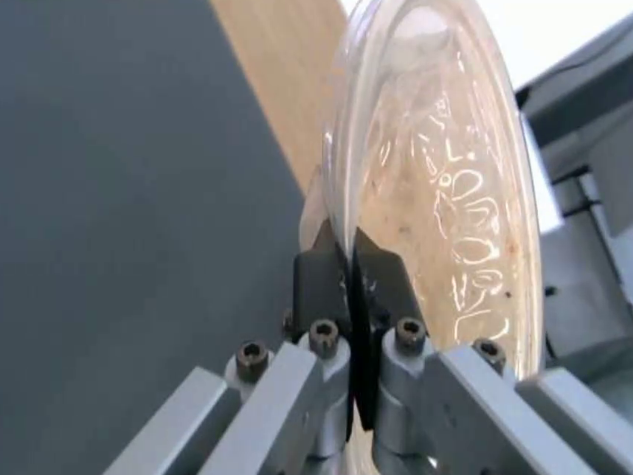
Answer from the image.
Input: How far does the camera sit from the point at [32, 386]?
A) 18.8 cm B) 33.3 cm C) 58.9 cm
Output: A) 18.8 cm
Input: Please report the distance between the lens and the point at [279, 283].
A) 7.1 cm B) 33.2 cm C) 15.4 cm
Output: B) 33.2 cm
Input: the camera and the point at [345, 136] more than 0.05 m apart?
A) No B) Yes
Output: B) Yes
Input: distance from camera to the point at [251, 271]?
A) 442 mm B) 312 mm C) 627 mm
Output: B) 312 mm
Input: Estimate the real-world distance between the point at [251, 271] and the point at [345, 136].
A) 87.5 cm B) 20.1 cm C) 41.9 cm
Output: B) 20.1 cm
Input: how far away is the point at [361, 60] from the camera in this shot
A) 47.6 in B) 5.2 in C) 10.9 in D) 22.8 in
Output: B) 5.2 in
